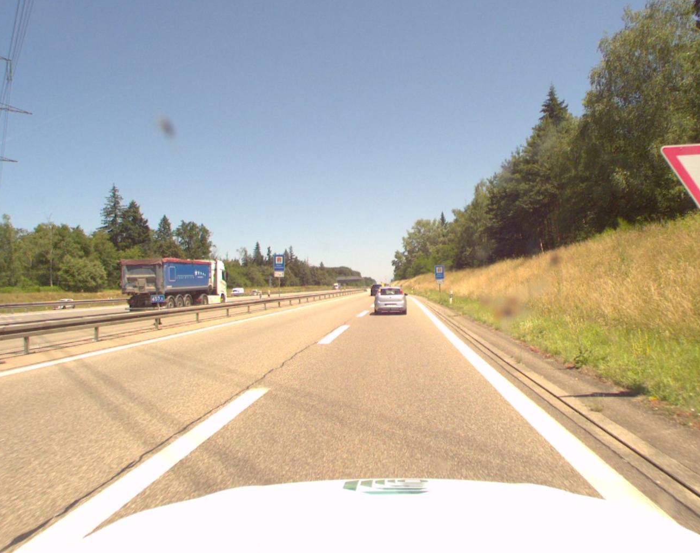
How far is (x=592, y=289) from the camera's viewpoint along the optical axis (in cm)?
1600

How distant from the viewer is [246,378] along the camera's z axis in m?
9.08

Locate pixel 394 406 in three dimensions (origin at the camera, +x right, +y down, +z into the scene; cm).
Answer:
(57, 161, 654)

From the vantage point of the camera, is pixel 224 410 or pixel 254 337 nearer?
pixel 224 410

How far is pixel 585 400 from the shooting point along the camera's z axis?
6.26m

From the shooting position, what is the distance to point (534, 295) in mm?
20675

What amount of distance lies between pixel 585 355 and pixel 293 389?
4.83 meters

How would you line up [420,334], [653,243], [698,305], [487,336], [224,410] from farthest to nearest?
[653,243] → [420,334] → [487,336] → [698,305] → [224,410]

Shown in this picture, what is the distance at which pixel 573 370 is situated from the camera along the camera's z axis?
27.9 feet

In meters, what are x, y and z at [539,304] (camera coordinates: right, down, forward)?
(7.09, 1.02, 19.09)

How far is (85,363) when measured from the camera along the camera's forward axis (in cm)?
1160

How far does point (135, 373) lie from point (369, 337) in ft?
23.1

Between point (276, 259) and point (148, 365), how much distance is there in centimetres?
2956

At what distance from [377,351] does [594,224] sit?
3054 centimetres

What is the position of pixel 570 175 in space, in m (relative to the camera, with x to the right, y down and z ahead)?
(16.31, -7.34, 37.73)

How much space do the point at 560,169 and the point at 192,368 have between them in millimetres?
41506

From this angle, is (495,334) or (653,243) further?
(653,243)

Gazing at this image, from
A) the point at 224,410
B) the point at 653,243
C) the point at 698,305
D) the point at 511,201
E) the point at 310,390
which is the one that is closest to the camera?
the point at 224,410

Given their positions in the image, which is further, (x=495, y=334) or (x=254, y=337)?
(x=254, y=337)

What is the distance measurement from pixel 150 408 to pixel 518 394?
4.89 meters

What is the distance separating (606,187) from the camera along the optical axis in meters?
33.3

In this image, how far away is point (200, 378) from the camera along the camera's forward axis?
9152 millimetres

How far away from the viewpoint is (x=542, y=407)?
20.5 feet
